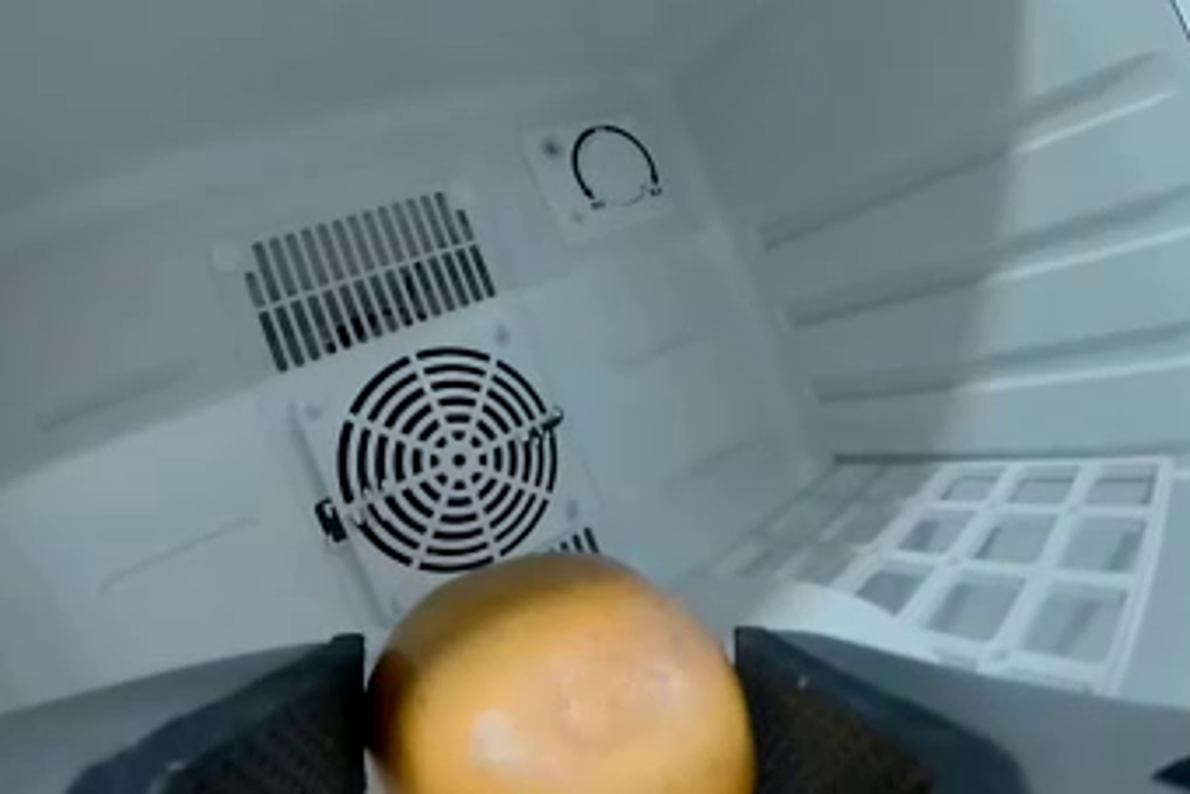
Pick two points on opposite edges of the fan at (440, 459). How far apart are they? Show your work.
True span ≈ 8.3 cm
Opposite edges: (334, 459), (558, 459)
Apparent span = 558 - 334 = 224 px
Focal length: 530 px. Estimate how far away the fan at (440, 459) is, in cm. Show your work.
Depth = focal length * true span / apparent span = 530 * 8.3 / 224 = 19.6 cm
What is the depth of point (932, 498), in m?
0.180
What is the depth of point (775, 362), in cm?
25.8
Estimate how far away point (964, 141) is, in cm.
15.0
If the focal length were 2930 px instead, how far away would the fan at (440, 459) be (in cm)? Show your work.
Depth = focal length * true span / apparent span = 2930 * 8.3 / 224 = 108.6 cm
